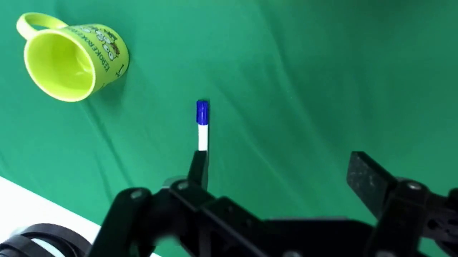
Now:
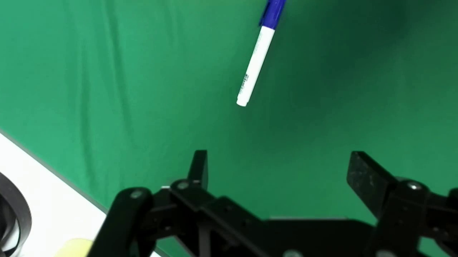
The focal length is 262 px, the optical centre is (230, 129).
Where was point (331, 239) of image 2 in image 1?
on the gripper
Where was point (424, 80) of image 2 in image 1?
[333, 127]
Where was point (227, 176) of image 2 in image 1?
hidden
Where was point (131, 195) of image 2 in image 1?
on the gripper
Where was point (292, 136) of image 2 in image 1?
[248, 181]
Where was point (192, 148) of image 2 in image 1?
hidden
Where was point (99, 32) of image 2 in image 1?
[102, 144]
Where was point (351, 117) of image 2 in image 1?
[286, 162]
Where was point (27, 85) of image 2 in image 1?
[72, 181]
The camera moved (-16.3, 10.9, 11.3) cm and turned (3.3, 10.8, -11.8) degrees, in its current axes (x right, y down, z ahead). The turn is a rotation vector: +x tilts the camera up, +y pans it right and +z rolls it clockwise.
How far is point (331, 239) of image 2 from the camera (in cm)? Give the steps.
Same point in image 1: it moves with the camera, so can't triangulate
Depth by eye: about 8.7 cm
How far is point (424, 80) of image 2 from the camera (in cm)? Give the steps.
Same point in image 1: (333, 127)
Lens distortion: small
With the camera's turn undone = (333, 127) rotated by (-3.3, -10.8, 11.8) degrees = (277, 157)
Parallax in x = 277 - 424 = -147 px
Pixels from centre = 277 - 230 = 47 px
Depth = (focal length * move right - pixels from centre * move ahead) / parallax = (262 * (-16.3) - 47 * 11.3) / (-147) = (-4270.6 - 531.1) / (-147) = -4801.7 / (-147) = 32.7 cm
